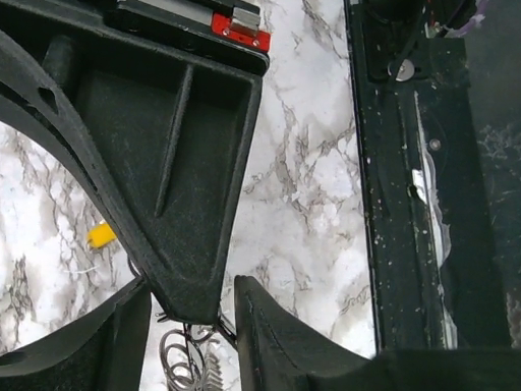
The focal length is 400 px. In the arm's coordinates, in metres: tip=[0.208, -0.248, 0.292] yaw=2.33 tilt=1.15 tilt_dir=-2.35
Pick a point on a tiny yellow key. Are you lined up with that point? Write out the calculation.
Tiny yellow key: at (102, 234)
Where the gripper would land if lowered straight down: (192, 285)
Offset right in the picture ~ -0.133 m
Offset up in the picture ~ 0.098 m
Picture right, in the arm's axes = (cos(yaw), sin(yaw)) = (cos(2.33), sin(2.33)) = (-0.688, 0.725)
Picture up, in the arm's axes = (-sin(yaw), cos(yaw)) = (-0.725, -0.688)
Move = offset right * picture right + offset up * picture up = -0.133 * (-0.688, 0.725) + 0.098 * (-0.725, -0.688) = (0.020, -0.164) m
New position = tip + move = (0.208, -0.248) + (0.020, -0.164) = (0.228, -0.412) m
Distance to move = sqrt(0.020**2 + (-0.164)**2) = 0.165 m
Lined up (within 0.02 m)? 0.165 >= 0.02, so no
